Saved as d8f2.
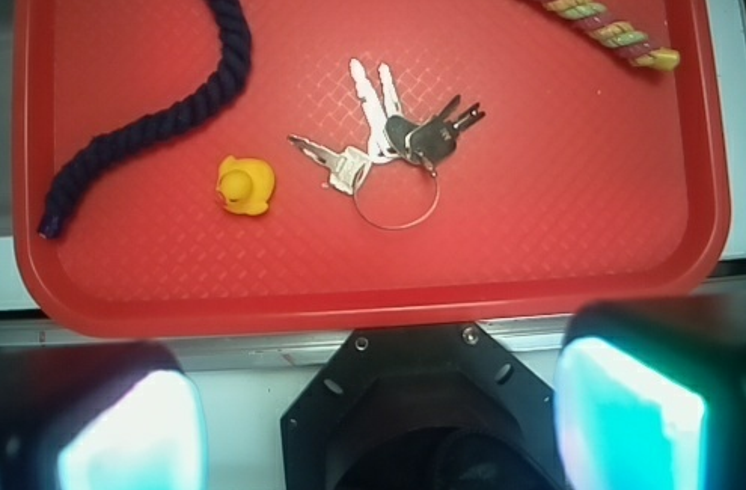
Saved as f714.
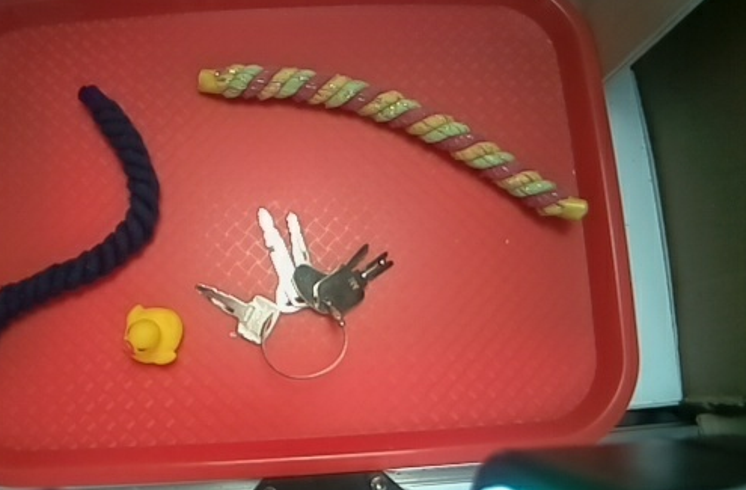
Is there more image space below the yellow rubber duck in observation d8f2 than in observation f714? yes
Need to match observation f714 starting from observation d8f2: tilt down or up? up
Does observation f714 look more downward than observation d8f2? no
